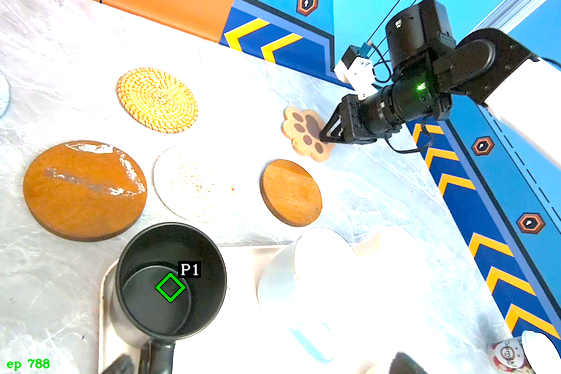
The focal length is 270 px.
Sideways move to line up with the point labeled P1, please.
left 0.095 metres
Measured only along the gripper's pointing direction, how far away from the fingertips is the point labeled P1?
0.163 metres
